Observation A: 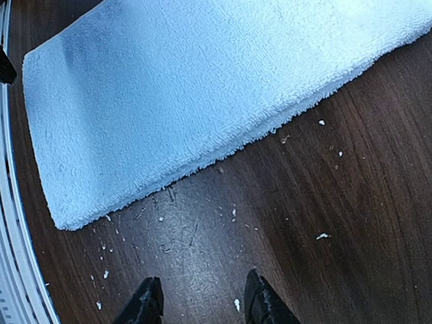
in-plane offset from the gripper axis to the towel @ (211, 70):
5 mm right; 66 mm up.
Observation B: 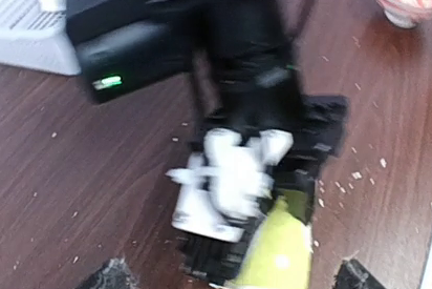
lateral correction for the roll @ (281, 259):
37 mm right.
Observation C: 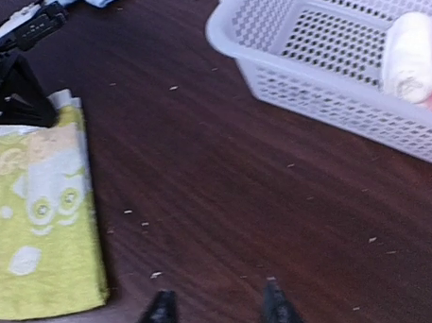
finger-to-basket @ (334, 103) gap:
217 mm.
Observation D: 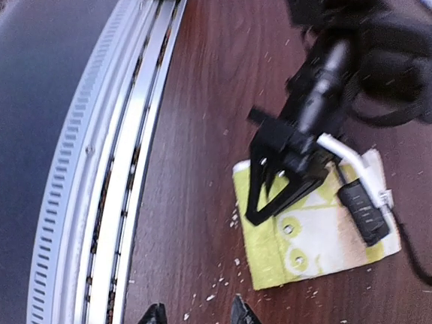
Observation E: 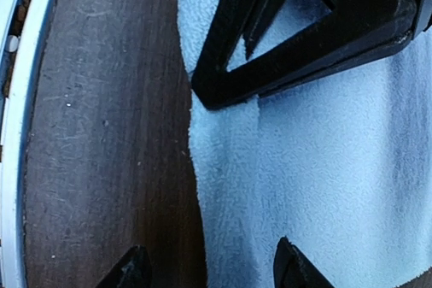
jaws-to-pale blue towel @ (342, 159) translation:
62 mm right; 11 mm up; 45 mm forward.
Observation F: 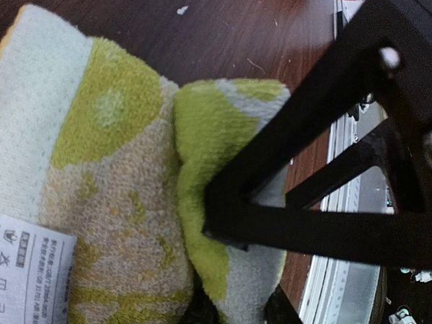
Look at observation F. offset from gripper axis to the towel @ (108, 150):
34 mm left; 66 mm up.
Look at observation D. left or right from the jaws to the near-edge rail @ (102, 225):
Left.
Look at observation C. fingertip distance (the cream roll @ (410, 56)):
315 mm.
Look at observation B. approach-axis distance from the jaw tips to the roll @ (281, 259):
102 mm.
